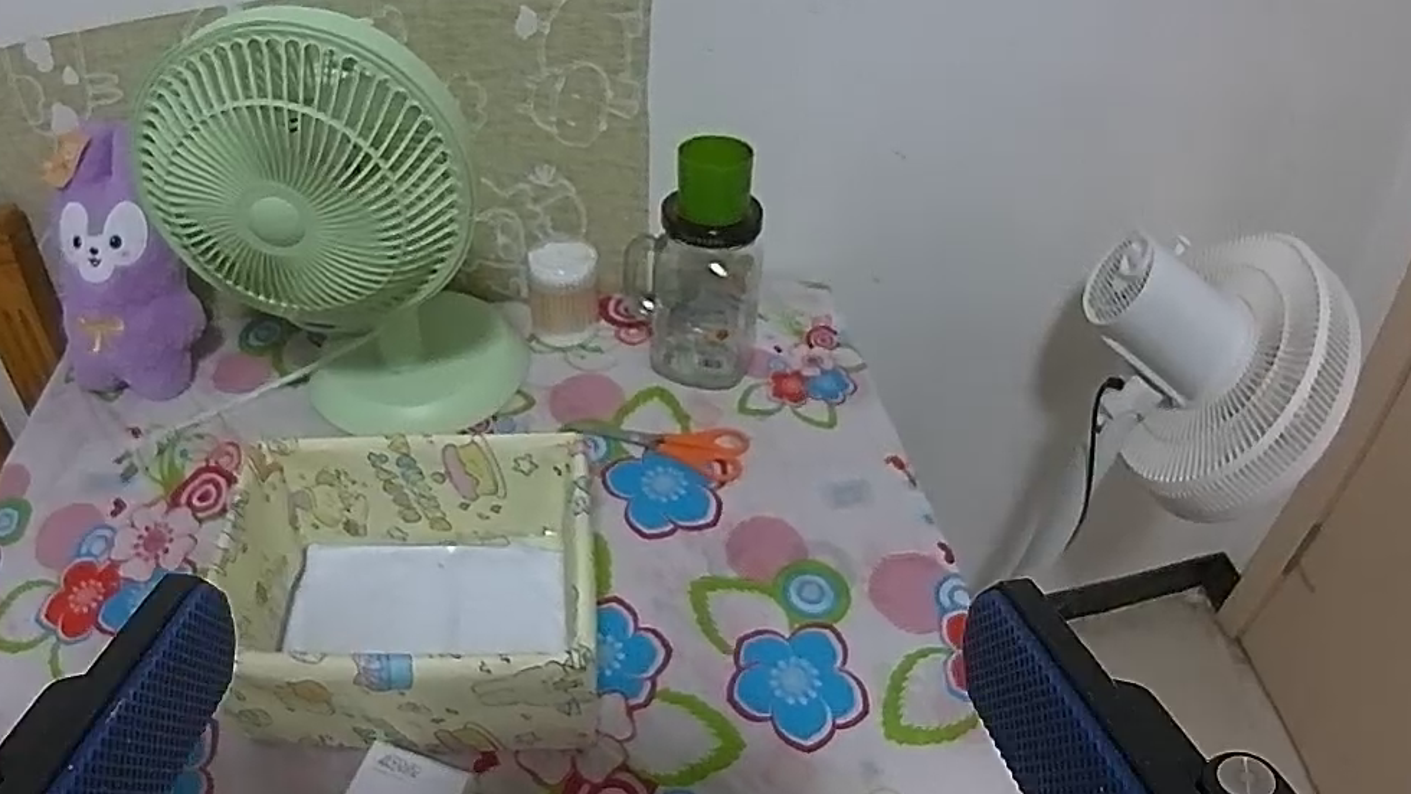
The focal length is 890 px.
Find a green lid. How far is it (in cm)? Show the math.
Pixel: (716, 169)
Endpoints: (713, 227), (716, 134)
Span in the image = √((716 - 713)² + (227 - 134)²) = 93 px
Physical span ≈ 6.3 cm
Depth = focal length · physical span / span in the image = 890 · 6.3 / 93 = 60.3 cm
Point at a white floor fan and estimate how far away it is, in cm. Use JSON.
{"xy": [1236, 337], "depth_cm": 64.3}
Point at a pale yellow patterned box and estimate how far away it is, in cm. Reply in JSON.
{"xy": [524, 487], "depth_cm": 51.2}
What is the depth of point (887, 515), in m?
0.566
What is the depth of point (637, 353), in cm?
71.0
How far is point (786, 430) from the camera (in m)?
0.634
